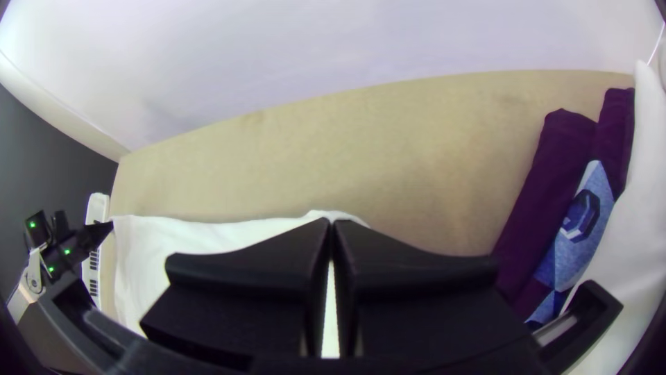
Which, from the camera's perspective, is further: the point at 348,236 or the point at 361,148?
the point at 361,148

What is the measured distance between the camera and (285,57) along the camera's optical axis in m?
0.360

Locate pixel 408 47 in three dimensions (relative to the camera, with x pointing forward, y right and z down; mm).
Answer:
(324, 115, -171)

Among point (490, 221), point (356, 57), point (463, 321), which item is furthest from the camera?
point (356, 57)

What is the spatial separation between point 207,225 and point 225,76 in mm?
280

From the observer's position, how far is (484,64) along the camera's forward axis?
12.81 inches

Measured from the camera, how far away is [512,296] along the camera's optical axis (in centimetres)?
8.7

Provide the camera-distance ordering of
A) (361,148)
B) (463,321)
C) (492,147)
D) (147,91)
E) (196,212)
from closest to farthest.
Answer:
(463,321)
(492,147)
(361,148)
(196,212)
(147,91)

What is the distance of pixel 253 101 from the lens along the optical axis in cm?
46.2

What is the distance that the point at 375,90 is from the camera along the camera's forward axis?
0.809ft

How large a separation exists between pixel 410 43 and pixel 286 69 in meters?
0.209

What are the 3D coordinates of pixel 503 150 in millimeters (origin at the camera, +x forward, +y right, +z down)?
(171, 149, -8)

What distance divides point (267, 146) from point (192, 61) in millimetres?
255

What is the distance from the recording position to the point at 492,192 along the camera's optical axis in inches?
6.43

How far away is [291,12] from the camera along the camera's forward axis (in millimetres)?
281

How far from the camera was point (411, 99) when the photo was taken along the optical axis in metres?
0.226

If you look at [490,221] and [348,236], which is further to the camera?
[490,221]

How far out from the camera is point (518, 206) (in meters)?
0.125

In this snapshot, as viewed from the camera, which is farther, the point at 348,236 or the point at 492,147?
the point at 492,147

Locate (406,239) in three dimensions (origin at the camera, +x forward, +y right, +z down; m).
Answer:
(0.178, 0.058, 0.065)

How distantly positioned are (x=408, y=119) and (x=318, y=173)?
101mm

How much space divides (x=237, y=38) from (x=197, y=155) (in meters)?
0.193

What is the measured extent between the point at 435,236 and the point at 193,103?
537 millimetres
